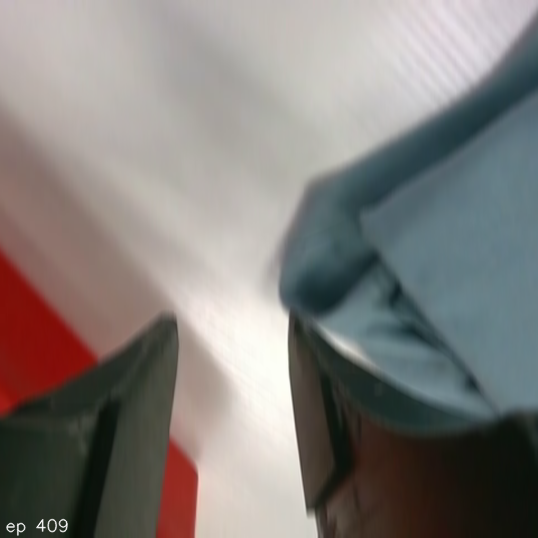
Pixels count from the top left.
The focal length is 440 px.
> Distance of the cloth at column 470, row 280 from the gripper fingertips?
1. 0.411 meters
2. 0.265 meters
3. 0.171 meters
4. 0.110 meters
4
